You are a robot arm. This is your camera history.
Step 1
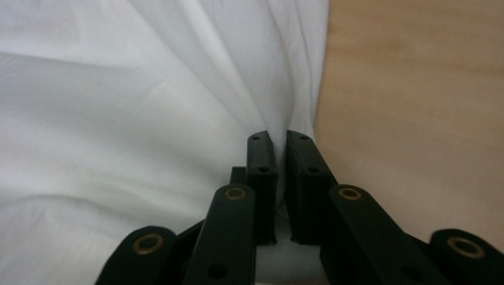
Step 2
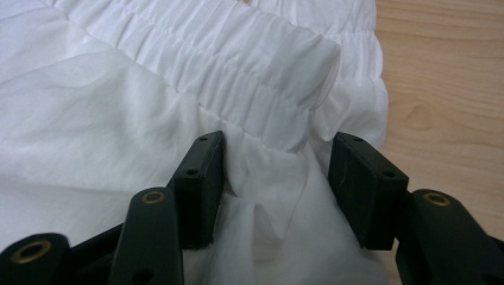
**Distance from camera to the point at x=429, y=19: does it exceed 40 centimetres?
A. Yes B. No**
B

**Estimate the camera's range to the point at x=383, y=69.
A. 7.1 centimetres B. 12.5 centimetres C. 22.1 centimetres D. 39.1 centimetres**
B

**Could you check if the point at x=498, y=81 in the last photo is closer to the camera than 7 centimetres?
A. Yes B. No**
B

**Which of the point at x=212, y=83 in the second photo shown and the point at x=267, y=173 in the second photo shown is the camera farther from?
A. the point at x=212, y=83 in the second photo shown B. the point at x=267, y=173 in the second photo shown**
A

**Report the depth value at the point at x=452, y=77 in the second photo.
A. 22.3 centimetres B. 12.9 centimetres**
B

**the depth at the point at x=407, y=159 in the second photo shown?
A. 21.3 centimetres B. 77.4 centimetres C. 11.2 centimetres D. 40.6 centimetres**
C

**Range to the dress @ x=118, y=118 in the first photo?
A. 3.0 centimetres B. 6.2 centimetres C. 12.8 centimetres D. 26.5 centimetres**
C

